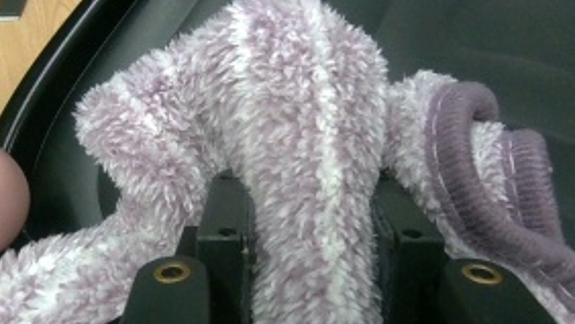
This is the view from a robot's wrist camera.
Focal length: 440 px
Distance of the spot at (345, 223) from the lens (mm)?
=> 86
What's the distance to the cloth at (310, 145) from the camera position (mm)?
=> 92
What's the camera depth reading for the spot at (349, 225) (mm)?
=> 86
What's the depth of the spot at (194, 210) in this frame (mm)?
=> 100
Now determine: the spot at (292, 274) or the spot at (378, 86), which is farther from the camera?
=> spot at (378, 86)
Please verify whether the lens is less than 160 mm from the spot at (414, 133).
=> yep
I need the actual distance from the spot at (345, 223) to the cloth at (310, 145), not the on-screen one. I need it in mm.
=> 18
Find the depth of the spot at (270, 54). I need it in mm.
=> 99
